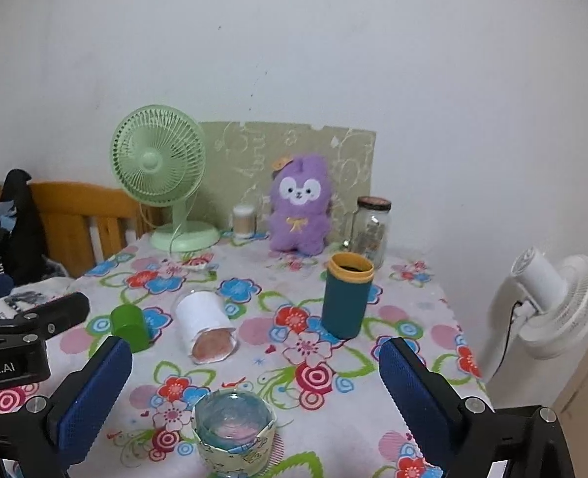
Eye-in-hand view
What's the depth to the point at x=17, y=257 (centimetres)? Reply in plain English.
From where the picture was taken, the point at x=17, y=257 is about 70.1 centimetres away.
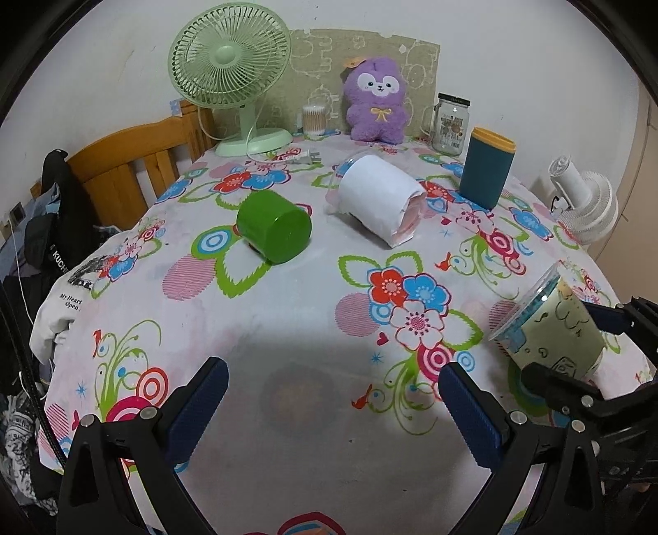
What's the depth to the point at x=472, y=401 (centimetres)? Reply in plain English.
From where the picture was taken, the point at x=472, y=401 is about 7.7 centimetres away.
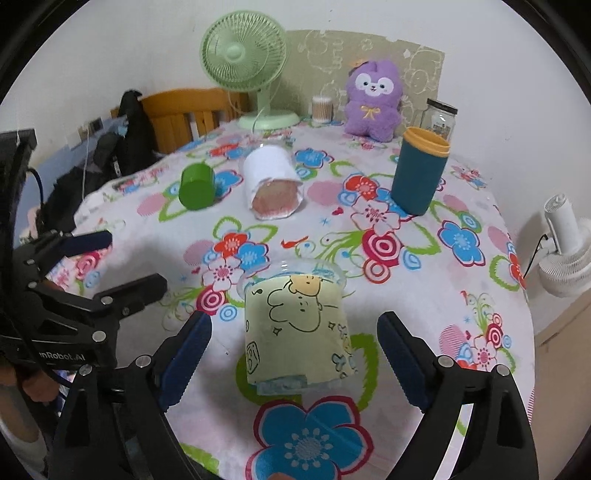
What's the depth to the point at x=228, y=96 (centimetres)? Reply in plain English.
From where the picture was taken, the point at x=228, y=96 is about 59.0 centimetres away.
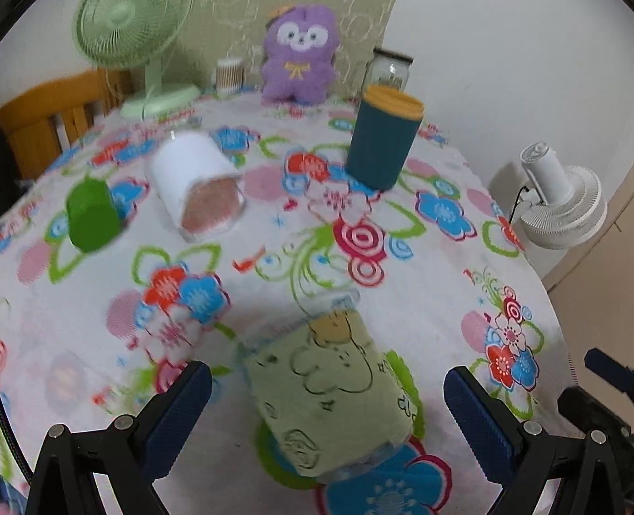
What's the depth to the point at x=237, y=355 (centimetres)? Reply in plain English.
From where the picture was taken, the point at x=237, y=355 is about 16.2 centimetres away.
